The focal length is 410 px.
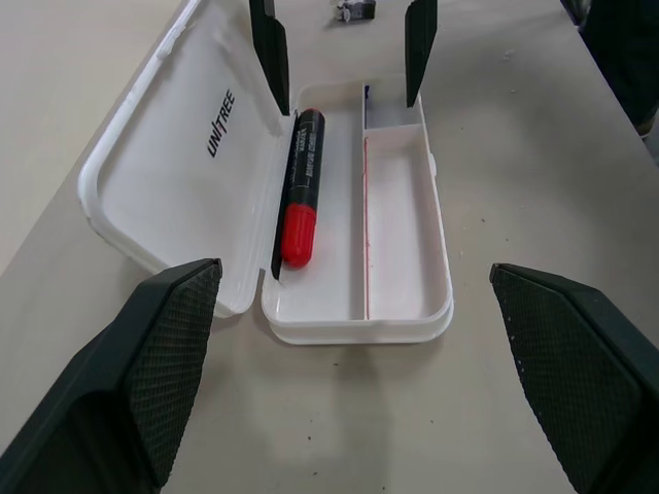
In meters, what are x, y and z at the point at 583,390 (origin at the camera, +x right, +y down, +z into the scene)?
(0.043, 0.024, 0.067)

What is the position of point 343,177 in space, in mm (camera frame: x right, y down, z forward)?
(9, -44, 253)

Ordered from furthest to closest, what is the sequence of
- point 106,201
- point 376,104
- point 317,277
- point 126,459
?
point 376,104 → point 317,277 → point 106,201 → point 126,459

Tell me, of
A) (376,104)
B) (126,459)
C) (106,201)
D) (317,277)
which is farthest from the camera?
(376,104)

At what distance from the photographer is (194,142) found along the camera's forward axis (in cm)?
18.1

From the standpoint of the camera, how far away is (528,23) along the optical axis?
0.34m

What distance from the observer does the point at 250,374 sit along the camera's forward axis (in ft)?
0.61

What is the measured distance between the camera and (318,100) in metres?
0.30

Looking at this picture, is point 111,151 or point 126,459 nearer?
point 126,459

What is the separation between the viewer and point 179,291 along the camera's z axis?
77 mm

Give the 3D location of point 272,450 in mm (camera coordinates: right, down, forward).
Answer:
(-23, 82, 165)

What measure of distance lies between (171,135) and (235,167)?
0.05 meters

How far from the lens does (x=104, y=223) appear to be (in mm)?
129

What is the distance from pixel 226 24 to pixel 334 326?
170 mm

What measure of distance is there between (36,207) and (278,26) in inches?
9.81

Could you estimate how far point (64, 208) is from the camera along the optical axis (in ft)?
1.01

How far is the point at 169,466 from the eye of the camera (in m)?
0.07

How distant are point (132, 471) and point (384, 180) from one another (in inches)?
8.15

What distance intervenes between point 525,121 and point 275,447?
0.792 feet

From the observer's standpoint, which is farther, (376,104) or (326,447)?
(376,104)

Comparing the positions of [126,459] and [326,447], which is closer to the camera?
[126,459]

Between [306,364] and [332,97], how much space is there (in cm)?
20.0

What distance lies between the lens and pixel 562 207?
213 millimetres
